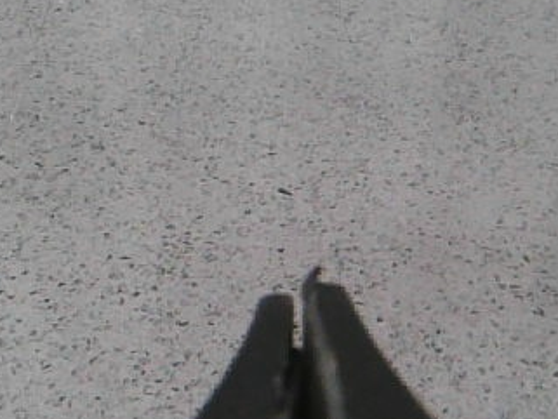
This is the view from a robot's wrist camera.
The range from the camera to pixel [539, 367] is 0.301 m.
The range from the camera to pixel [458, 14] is 0.470 m.
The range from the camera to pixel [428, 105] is 0.407 m.
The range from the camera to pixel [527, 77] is 0.427 m.
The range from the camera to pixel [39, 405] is 0.286 m.
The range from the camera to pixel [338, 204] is 0.357 m.
